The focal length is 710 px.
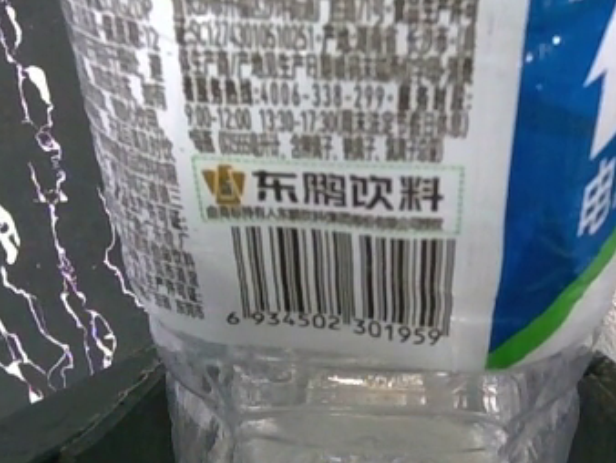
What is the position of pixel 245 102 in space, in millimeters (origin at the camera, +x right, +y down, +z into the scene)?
(-6, -12, 67)

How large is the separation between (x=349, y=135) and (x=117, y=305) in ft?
1.169

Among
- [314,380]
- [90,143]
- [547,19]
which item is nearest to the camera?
[547,19]

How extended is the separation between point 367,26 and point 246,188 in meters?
0.020

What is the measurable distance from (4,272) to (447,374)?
39.2 cm

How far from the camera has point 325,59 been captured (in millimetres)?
64

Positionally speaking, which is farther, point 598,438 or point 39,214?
point 39,214

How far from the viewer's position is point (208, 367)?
0.090 metres

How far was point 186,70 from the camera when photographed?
6.7 centimetres

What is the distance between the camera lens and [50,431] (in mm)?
87

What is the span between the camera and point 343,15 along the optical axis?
0.203ft

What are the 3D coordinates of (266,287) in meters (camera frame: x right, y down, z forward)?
(-0.004, 0.006, 0.079)

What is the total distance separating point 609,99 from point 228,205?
39 millimetres

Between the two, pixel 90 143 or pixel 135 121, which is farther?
pixel 90 143

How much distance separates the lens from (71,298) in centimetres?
41.2

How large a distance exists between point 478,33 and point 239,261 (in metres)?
0.034

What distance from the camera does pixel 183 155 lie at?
7.2 centimetres

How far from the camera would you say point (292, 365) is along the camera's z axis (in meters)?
0.087

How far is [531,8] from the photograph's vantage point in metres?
0.059

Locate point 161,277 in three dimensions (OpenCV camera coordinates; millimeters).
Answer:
(-16, 5, 82)

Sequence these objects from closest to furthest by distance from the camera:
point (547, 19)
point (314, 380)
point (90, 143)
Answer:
point (547, 19), point (314, 380), point (90, 143)

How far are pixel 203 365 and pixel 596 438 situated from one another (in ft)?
0.176

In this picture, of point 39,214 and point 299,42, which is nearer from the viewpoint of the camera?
point 299,42
